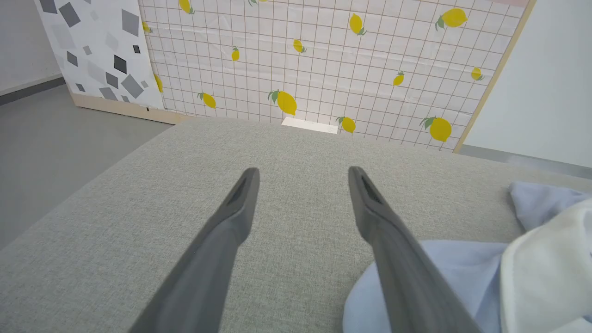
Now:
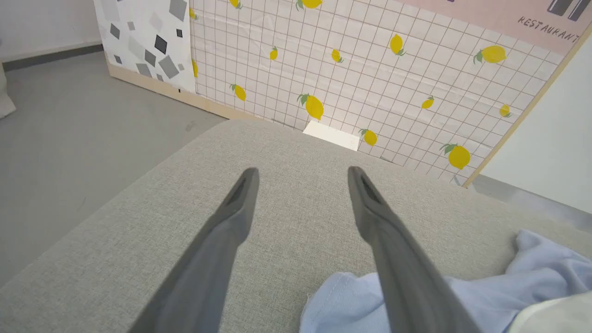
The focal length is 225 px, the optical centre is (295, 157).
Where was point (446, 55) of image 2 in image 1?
[407, 27]
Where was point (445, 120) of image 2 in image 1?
[419, 94]
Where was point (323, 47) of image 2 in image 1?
[283, 39]
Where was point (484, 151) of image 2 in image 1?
[463, 119]
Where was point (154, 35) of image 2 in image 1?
[112, 55]
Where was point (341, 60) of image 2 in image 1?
[304, 49]
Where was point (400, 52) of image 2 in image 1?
[361, 32]
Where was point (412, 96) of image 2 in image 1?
[382, 75]
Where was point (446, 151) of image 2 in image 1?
[426, 126]
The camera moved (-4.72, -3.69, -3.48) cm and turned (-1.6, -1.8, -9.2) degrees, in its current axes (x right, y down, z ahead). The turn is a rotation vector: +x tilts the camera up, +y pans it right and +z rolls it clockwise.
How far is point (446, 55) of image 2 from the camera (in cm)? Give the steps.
In image 1: (407, 27)
Lens distortion: small
With the camera's turn undone = (407, 27) rotated by (1.6, 1.8, 9.2) degrees = (438, 37)
Shift in y = 37 - 55 = -18 px
Pixels from centre = 37 - 157 = -120 px
Depth = (focal length * move down - pixels from centre * move ahead) / shift = (225 * (-3.69) - (-120) * (-3.48)) / (-18) = (-830.25 - 417.6) / (-18) = -1247.85 / (-18) = 69.3 cm
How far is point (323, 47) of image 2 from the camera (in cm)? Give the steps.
In image 1: (283, 39)
Lens distortion: small
With the camera's turn undone = (283, 39) rotated by (1.6, 1.8, 9.2) degrees = (310, 31)
Shift in y = 31 - 47 = -16 px
Pixels from centre = 31 - 157 = -126 px
Depth = (focal length * move down - pixels from centre * move ahead) / shift = (225 * (-3.69) - (-126) * (-3.48)) / (-16) = (-830.25 - 438.48) / (-16) = -1268.73 / (-16) = 79.3 cm
